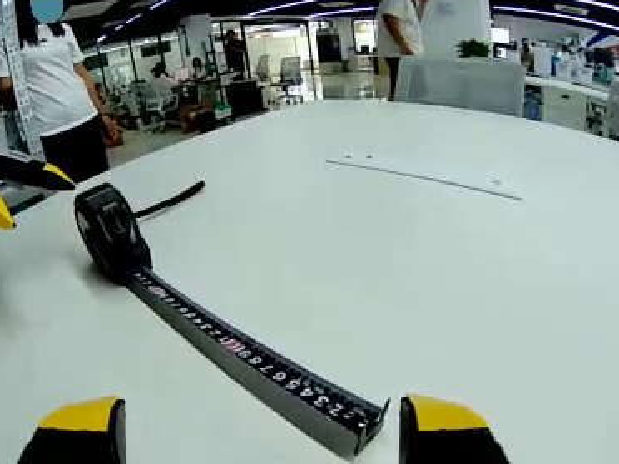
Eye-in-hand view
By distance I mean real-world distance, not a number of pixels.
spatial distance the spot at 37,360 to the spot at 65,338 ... 3 centimetres
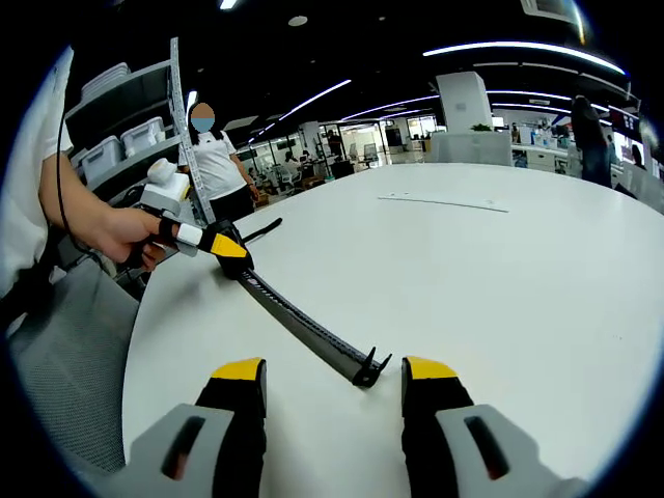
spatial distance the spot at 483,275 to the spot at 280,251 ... 29 centimetres
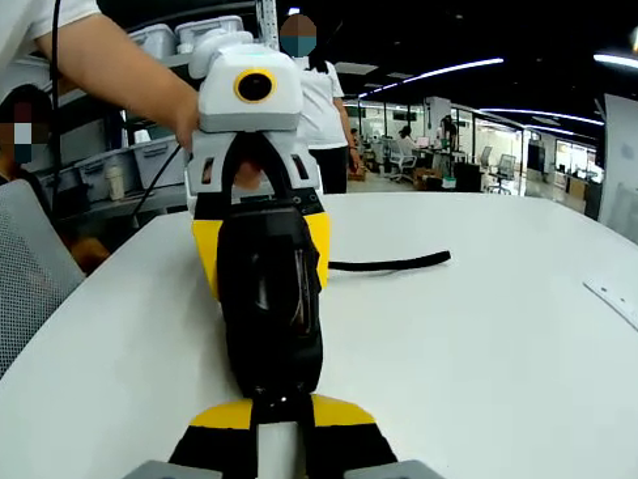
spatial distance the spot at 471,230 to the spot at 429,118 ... 577 centimetres
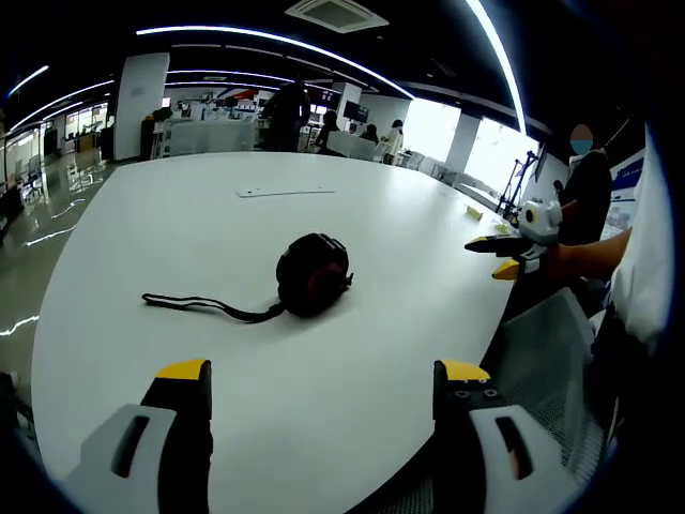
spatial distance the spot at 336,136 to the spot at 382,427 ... 208 centimetres
